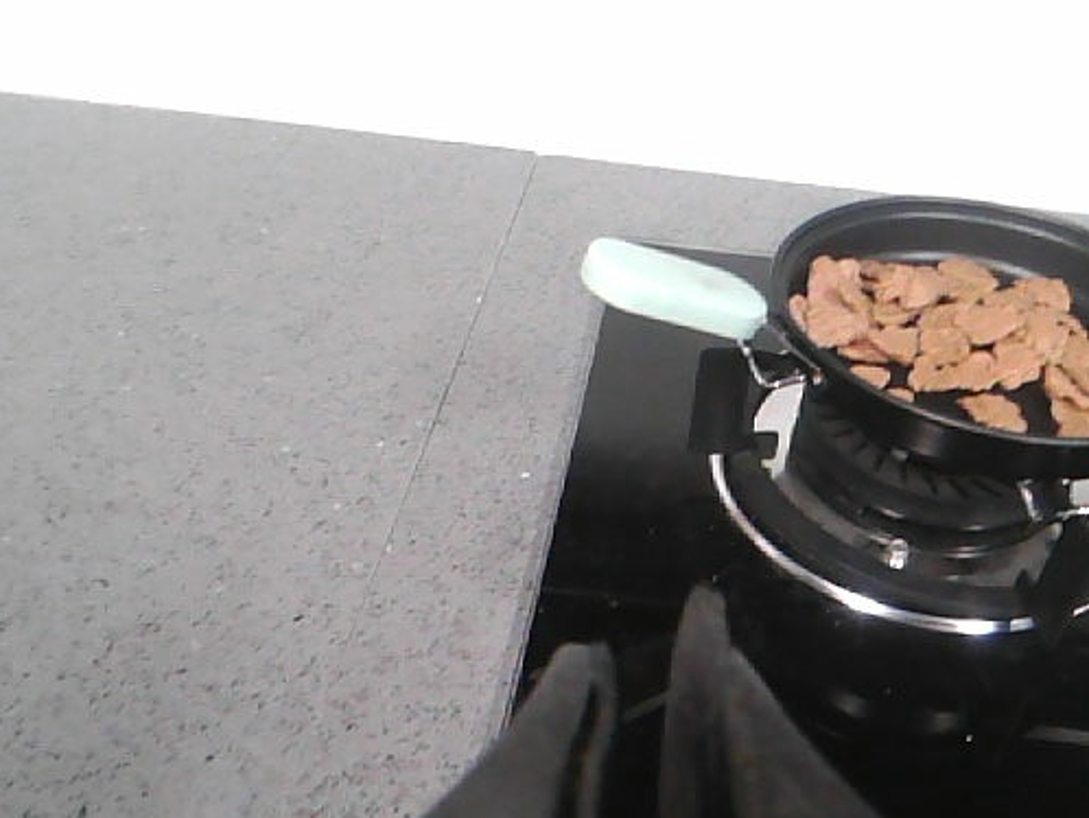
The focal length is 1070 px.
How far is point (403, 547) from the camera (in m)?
0.40
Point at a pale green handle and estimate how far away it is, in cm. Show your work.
Location: (648, 283)
Endpoints: (582, 264), (766, 314)
Size in pixels = √((766 − 582)² + (314 − 264)²) = 191 px
Physical size ≈ 6.2 cm
Depth = focal length × physical size / size in pixels = 1070 × 6.2 / 191 = 34.7 cm
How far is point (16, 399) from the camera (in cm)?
45.0
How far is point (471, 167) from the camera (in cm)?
64.3
